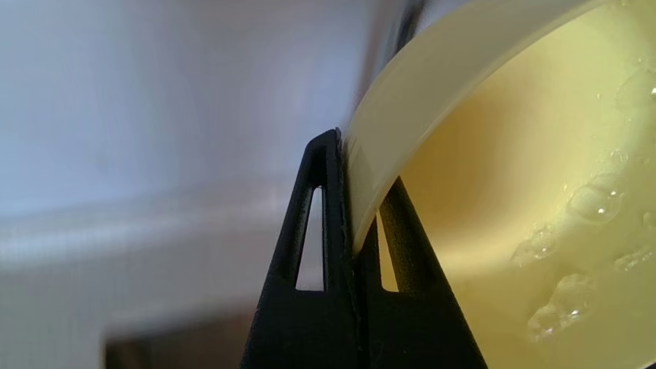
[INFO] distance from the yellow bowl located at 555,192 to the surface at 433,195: 4.1 cm
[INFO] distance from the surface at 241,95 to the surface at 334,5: 11.3 cm
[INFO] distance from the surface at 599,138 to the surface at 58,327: 45.4 cm
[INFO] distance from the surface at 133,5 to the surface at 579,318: 33.7 cm
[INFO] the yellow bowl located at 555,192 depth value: 17.0 cm
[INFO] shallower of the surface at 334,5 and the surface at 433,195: the surface at 433,195
